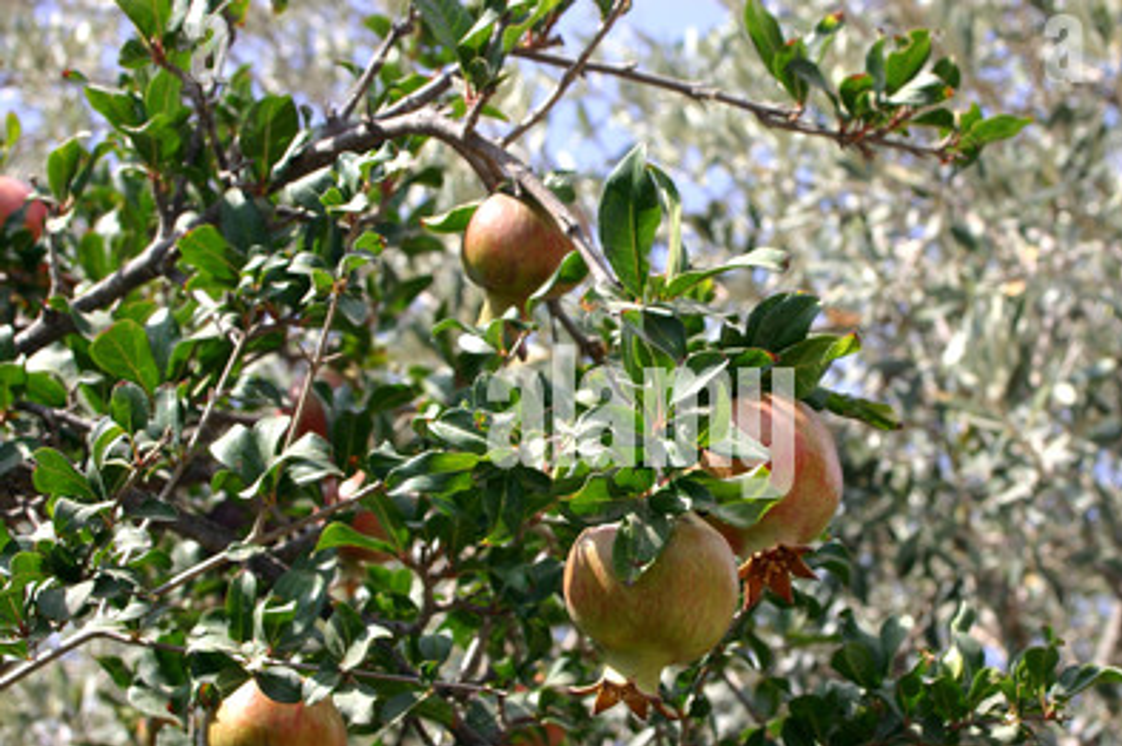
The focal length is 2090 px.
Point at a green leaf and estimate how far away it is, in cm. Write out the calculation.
Pixel: (630, 220)
Opposite edges: (630, 291), (636, 146)
Size in the image = sqrt((636 - 630)^2 + (291 - 146)^2) = 145 px
Actual size ≈ 6.0 cm
Distance = focal length * actual size / size in the image = 2090 * 6.0 / 145 = 86.5 cm
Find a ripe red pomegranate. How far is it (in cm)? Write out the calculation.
Pixel: (650, 605)
Opposite edges: (596, 642), (730, 550)
Size in the image = sqrt((730 - 596)^2 + (642 - 550)^2) = 163 px
Actual size ≈ 6.5 cm
Distance = focal length * actual size / size in the image = 2090 * 6.5 / 163 = 83.3 cm
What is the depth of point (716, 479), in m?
0.825
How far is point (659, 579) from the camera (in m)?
0.837
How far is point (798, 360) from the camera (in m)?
0.889
